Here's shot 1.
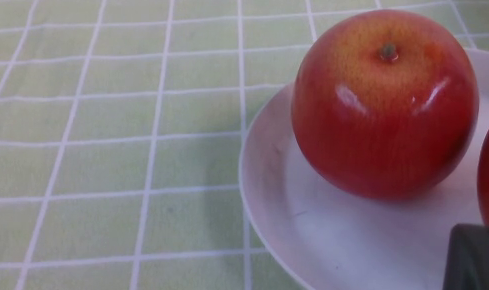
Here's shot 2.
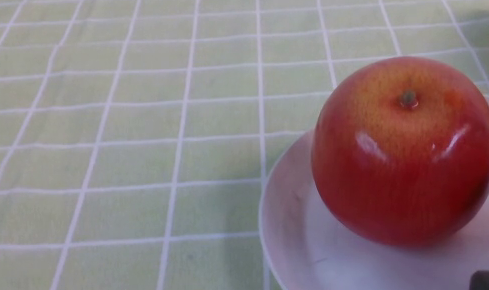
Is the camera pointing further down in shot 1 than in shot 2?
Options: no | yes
yes
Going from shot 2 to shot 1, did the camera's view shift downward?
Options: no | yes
yes
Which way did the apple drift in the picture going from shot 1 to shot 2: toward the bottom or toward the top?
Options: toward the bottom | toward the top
toward the bottom
